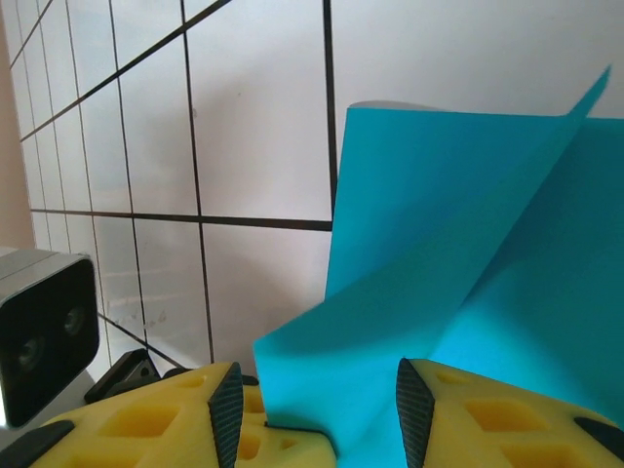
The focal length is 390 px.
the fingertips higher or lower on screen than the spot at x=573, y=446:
Higher.
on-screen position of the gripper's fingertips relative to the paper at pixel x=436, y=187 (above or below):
Below.
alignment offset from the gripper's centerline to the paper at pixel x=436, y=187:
Right 1.3 inches; up 1.4 inches.
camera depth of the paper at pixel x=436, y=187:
4.4 inches.
